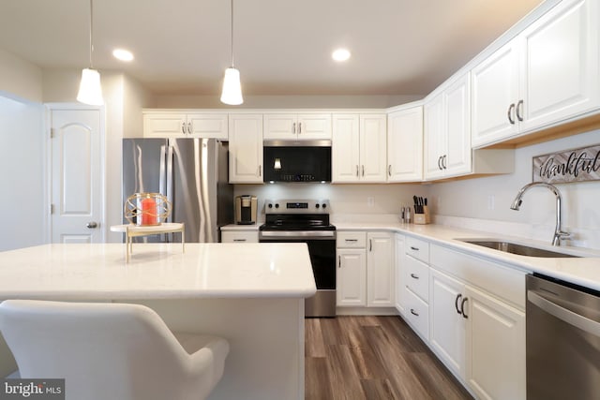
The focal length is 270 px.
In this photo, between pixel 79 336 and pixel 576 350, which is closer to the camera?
pixel 79 336

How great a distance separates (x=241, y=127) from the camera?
3.05 meters

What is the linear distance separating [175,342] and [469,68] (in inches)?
95.9

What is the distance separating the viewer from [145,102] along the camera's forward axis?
3.14m

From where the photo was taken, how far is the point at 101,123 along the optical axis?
9.04 feet

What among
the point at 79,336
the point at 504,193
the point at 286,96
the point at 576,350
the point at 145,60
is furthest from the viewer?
the point at 286,96

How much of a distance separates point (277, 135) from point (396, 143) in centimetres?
134

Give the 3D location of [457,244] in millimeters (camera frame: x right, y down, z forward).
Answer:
(982, 274, 1659)

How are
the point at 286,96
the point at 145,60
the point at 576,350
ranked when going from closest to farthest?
the point at 576,350, the point at 145,60, the point at 286,96

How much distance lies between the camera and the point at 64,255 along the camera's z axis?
1.31 metres

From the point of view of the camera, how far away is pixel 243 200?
3.02 metres

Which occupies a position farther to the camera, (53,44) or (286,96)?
(286,96)

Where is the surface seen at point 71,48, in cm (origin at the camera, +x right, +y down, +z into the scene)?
(-206, -137, 240)

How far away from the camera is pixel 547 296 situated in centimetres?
104

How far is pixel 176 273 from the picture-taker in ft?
3.20

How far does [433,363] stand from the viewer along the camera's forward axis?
76.0 inches

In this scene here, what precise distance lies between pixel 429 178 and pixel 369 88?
1.31m

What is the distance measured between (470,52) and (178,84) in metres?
3.03

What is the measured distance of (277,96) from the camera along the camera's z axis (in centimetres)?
339

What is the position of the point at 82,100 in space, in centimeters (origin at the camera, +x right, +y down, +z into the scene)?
(-112, -51, 137)

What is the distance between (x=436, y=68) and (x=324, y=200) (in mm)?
1831

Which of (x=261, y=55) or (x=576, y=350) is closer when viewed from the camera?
(x=576, y=350)

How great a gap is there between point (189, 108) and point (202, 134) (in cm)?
63
